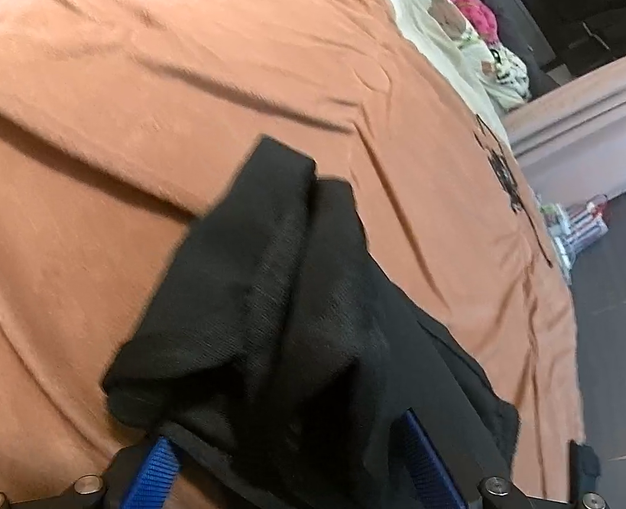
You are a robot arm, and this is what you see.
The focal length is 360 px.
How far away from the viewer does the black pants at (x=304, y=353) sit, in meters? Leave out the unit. 0.081
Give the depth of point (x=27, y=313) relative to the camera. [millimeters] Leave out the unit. 80
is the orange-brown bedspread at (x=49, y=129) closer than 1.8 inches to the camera no
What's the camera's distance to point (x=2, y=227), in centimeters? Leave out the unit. 8.2
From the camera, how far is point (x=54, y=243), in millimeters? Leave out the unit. 95
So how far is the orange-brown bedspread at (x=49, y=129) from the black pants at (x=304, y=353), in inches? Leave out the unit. 4.8
